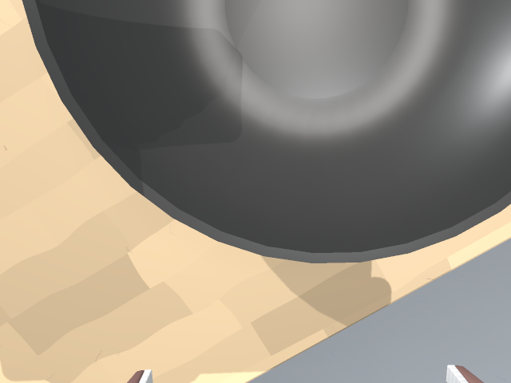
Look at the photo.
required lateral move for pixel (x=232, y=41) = left
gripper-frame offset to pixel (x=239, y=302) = left: 2.0 centimetres, up: 0.5 centimetres and forward: 3.6 centimetres
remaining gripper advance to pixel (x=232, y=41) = 3.1 centimetres
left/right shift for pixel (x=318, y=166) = right: 0.9 centimetres
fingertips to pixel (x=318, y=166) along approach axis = 2.6 centimetres
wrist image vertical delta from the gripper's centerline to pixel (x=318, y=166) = up: 6.0 centimetres
